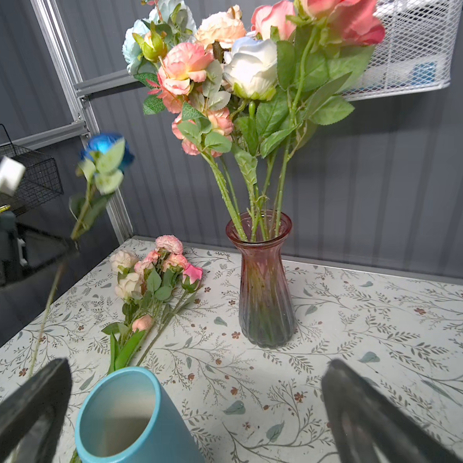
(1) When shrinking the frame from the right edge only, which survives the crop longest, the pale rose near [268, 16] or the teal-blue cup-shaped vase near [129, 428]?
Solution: the teal-blue cup-shaped vase
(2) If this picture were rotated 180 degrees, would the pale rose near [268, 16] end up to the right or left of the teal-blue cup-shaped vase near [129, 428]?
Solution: left
